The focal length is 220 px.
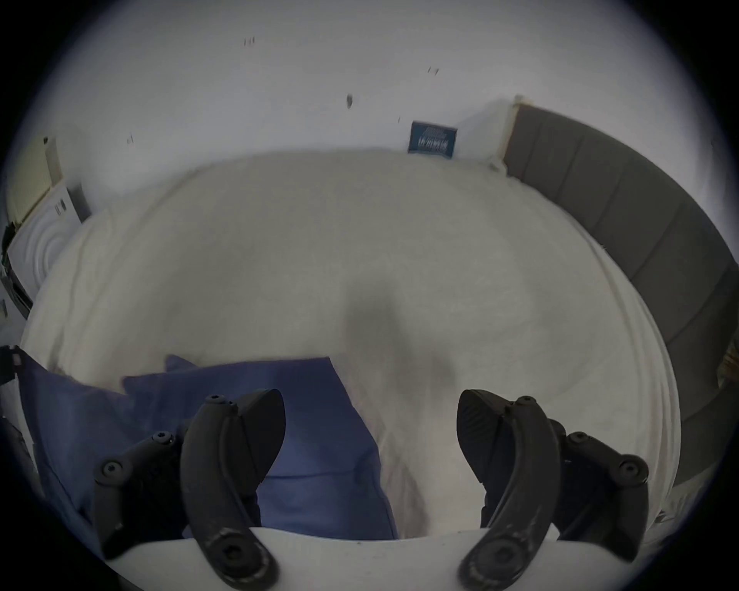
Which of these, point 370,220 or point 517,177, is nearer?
point 370,220

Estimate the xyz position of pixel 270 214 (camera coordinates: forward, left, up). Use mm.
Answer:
(302, 154, 126)

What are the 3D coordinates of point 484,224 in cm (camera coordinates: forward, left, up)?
(31.4, -18.7, 11.6)

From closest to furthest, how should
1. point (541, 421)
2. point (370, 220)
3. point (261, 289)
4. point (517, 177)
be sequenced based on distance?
point (541, 421), point (261, 289), point (370, 220), point (517, 177)

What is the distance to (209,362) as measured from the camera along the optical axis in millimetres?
154

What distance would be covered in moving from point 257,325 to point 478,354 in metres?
0.201

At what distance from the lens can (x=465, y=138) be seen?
0.644 meters

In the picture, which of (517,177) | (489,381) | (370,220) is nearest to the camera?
(489,381)

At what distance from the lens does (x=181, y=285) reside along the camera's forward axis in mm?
201

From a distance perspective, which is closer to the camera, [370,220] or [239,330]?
[239,330]

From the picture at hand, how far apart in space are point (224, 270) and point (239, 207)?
6.49 inches

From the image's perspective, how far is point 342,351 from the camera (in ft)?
0.571

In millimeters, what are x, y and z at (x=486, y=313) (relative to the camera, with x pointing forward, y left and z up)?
(204, -120, -18)

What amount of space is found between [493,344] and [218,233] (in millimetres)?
378

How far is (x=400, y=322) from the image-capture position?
0.194 meters

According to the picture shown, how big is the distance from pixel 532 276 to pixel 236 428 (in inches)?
13.15

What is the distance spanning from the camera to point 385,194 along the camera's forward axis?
1.177ft

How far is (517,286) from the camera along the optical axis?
23.0cm

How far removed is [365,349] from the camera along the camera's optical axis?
17.6cm

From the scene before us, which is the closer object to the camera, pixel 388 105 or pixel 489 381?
pixel 489 381

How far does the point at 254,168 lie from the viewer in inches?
18.34

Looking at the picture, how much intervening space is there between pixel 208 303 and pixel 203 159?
812 millimetres

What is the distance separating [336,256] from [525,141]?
29.66 inches
